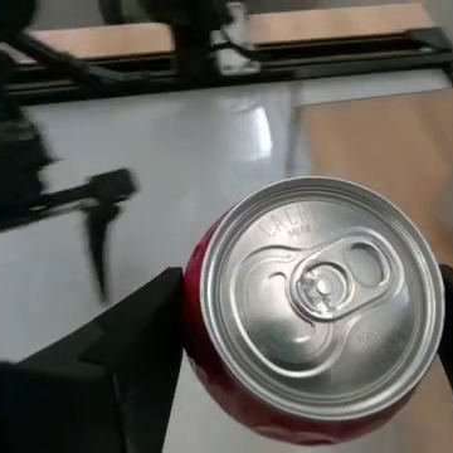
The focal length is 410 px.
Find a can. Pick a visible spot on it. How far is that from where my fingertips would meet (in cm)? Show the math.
Where the fingertips would meet: pixel (308, 296), depth ≈ 10.9 cm
Can: pixel (313, 301), depth ≈ 8.9 cm
Forward = object depth − fingertip depth = 8.9 − 10.9 = -2.0 cm
Right of the fingertips ≈ -0.1 cm
Down from the fingertips ≈ -0.2 cm
Distance = √(forward² + right² + down²) = √((-2.0)² + (-0.1)² + (-0.2)²) = 2.0 cm
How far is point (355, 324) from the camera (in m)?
0.088
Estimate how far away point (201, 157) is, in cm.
50.8
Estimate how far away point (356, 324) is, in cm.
8.8
